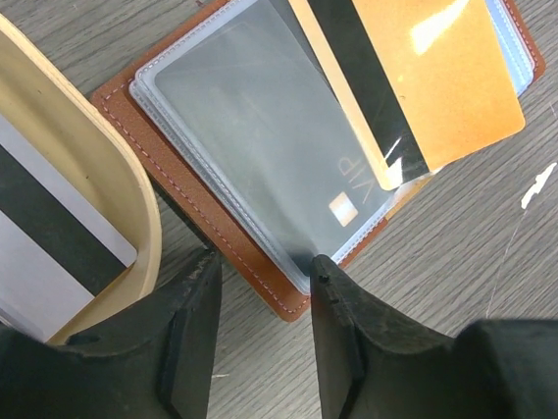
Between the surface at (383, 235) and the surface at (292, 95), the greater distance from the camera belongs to the surface at (383, 235).
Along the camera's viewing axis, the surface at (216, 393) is 6.2 inches out.
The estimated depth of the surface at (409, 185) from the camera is 6.5 inches.
